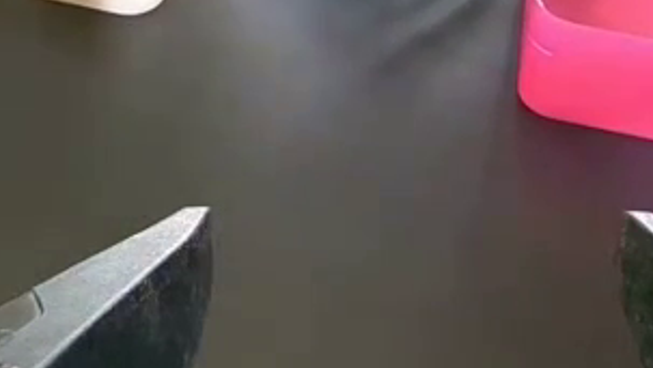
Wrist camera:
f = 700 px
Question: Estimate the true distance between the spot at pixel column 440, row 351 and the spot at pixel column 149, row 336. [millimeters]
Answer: 206

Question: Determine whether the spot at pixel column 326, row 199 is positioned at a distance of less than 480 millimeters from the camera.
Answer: Yep

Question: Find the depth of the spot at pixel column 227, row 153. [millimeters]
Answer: 334

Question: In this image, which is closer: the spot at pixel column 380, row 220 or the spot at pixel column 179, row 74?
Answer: spot at pixel column 380, row 220

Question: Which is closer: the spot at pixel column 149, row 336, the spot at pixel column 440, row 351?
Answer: spot at pixel column 149, row 336

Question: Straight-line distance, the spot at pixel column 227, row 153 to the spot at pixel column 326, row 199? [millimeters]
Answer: 54

